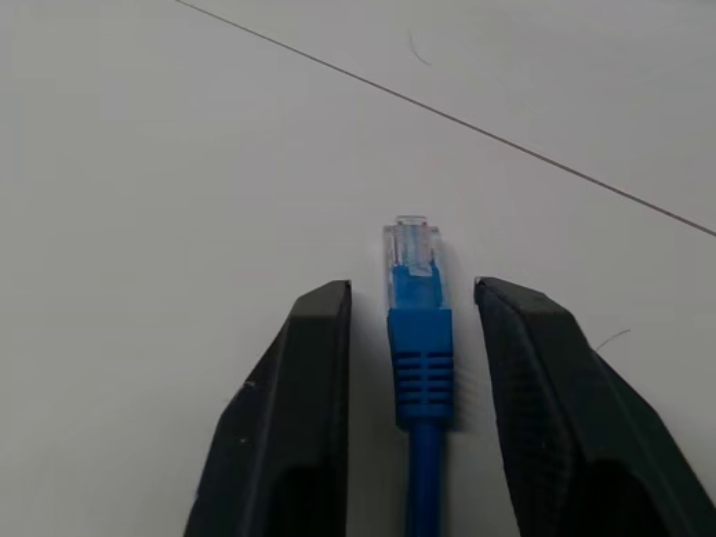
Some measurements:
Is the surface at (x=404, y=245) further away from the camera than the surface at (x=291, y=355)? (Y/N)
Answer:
Y
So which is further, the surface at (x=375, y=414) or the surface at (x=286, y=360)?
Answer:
the surface at (x=375, y=414)
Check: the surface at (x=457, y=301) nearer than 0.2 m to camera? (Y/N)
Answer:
Y
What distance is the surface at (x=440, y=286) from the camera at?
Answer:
around 0.112 m
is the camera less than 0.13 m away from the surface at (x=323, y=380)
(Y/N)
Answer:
Y
